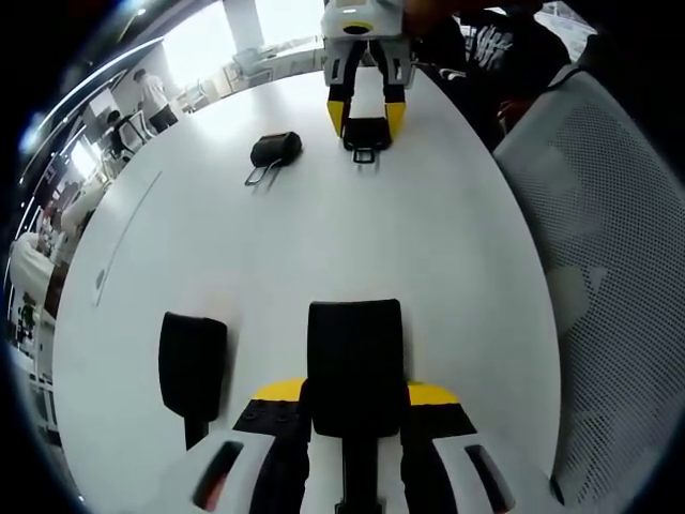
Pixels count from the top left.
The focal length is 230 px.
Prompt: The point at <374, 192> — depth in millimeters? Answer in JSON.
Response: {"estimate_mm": 198}

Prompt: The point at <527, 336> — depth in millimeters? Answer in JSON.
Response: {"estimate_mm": 129}

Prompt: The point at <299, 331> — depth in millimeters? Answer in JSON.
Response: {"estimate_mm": 148}

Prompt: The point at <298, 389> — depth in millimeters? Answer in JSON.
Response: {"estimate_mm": 92}

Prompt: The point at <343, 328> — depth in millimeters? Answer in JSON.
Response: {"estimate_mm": 112}

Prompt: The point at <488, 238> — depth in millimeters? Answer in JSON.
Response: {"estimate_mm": 168}

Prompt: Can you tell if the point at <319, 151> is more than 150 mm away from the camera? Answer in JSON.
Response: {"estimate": true}

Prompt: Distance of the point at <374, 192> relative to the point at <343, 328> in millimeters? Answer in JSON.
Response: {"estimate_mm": 136}

